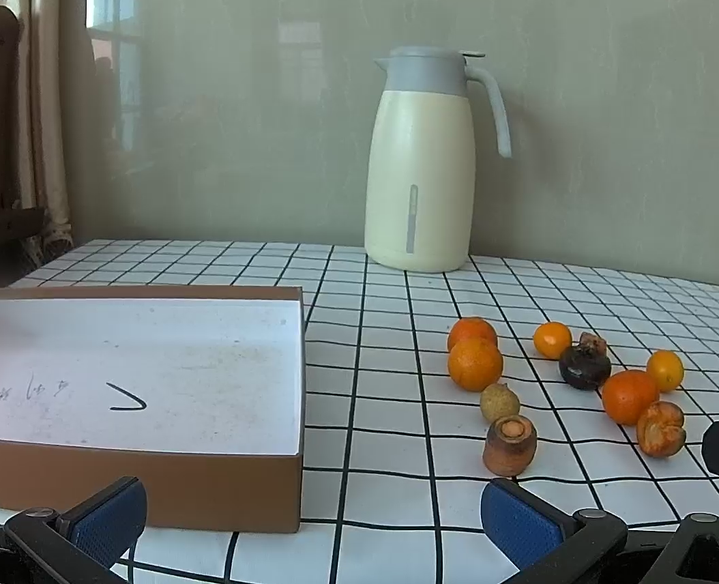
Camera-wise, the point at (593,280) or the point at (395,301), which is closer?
The point at (395,301).
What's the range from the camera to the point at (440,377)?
About 36.9 cm.
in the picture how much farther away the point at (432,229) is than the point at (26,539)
About 51.7 cm.
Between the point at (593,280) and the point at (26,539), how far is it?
About 69.1 cm.
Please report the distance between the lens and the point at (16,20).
About 57.2 cm.
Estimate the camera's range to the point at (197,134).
About 69.8 cm.
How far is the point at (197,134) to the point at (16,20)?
About 36.7 cm.
